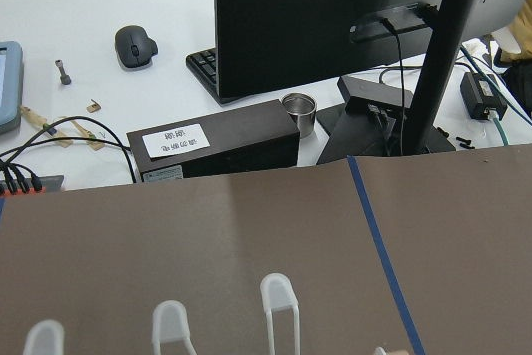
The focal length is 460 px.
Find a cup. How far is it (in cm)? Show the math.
Position in the image: (300, 106)
Edges: (293, 93), (313, 130)
Size in pixels = √((313 - 293)² + (130 - 93)²) = 42 px
Physical size ≈ 6.6 cm
Distance from the camera = focal length · physical size / size in pixels = 460 · 6.6 / 42 = 72.3 cm
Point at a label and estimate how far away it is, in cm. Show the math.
Position in the image: (174, 141)
Edges: (146, 148), (204, 134)
Size in pixels = √((204 - 146)² + (148 - 134)²) = 60 px
Physical size ≈ 8.0 cm
Distance from the camera = focal length · physical size / size in pixels = 460 · 8.0 / 60 = 61.3 cm
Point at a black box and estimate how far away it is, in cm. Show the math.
Position in the image: (252, 138)
Edges: (137, 165), (297, 129)
Size in pixels = √((297 - 137)² + (165 - 129)²) = 164 px
Physical size ≈ 22.3 cm
Distance from the camera = focal length · physical size / size in pixels = 460 · 22.3 / 164 = 62.5 cm
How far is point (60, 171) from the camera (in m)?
0.668
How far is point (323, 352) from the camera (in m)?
0.424
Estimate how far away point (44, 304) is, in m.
0.431
